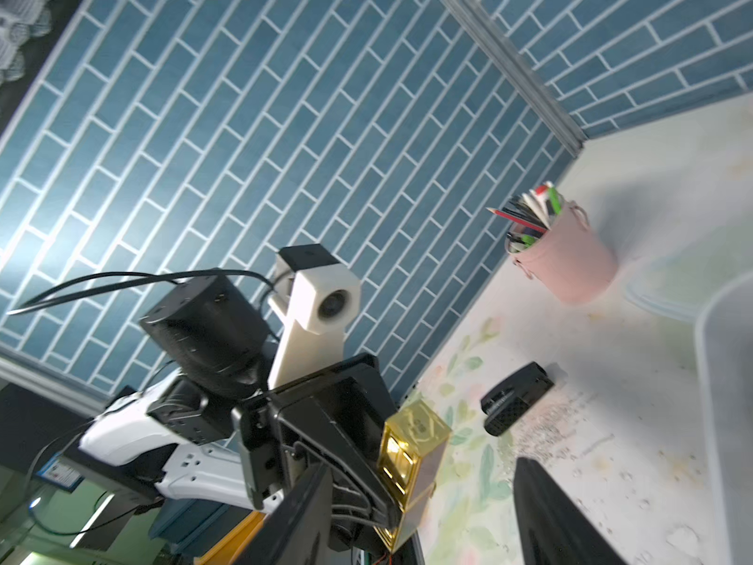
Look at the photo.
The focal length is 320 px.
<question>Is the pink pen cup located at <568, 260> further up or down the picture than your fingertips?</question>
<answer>up</answer>
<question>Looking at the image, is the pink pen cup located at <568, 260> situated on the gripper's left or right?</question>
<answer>right</answer>
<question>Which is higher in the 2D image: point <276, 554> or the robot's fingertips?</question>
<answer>the robot's fingertips</answer>
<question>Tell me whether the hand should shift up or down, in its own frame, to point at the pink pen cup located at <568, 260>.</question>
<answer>down</answer>
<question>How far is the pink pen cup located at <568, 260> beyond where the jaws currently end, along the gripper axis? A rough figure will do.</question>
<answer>32 cm</answer>
